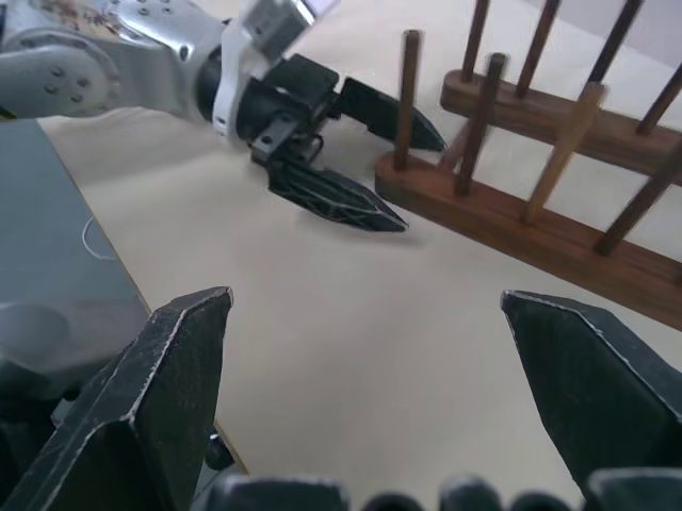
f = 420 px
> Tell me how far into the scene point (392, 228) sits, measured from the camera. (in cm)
23.3
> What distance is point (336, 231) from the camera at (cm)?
24.5
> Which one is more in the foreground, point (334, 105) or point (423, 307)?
point (423, 307)
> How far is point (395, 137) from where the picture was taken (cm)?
24.0
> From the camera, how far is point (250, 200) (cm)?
26.1
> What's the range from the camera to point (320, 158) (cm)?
27.9
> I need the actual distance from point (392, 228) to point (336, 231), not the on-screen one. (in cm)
3.3
